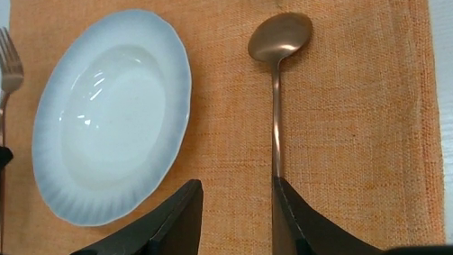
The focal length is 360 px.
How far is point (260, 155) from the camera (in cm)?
25.2
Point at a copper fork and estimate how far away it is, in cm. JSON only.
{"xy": [10, 61], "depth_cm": 42.4}
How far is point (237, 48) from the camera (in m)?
0.281
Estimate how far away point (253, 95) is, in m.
0.265
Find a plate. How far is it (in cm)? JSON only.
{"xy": [113, 115], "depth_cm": 31.9}
